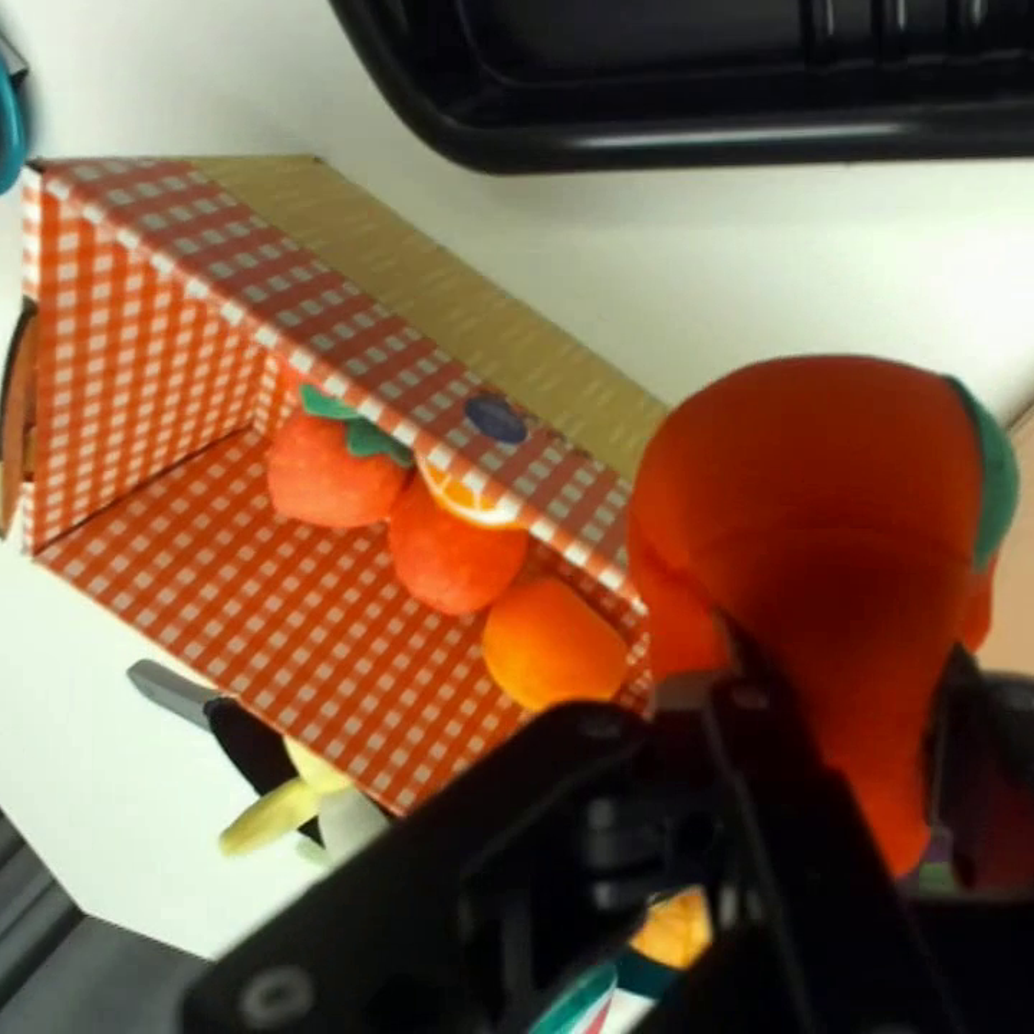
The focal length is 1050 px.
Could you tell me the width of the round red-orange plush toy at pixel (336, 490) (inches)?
about 1.9 in
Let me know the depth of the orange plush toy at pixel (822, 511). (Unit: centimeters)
about 13.9 cm
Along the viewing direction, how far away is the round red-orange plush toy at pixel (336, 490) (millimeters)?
about 375 mm
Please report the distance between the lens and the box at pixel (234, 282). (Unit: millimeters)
about 273 mm
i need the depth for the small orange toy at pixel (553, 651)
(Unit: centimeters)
about 38.7 cm
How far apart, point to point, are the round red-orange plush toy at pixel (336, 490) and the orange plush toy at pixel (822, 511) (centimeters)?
about 26.9 cm
